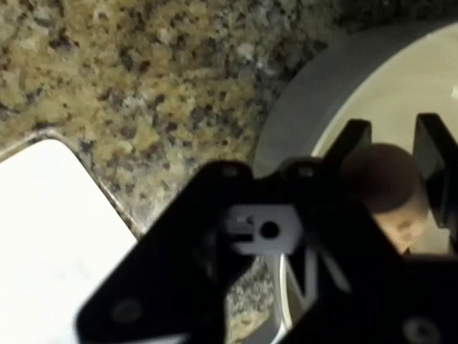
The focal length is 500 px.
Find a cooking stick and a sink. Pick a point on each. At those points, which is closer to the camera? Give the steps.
Cooking stick: at (385, 179), depth: about 13.2 cm
Sink: at (42, 222), depth: about 30.5 cm
Compare the depths: 13.2 < 30.5
Answer: cooking stick
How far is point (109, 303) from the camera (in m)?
0.083
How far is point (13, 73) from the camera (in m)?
0.279
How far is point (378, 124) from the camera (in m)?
0.365
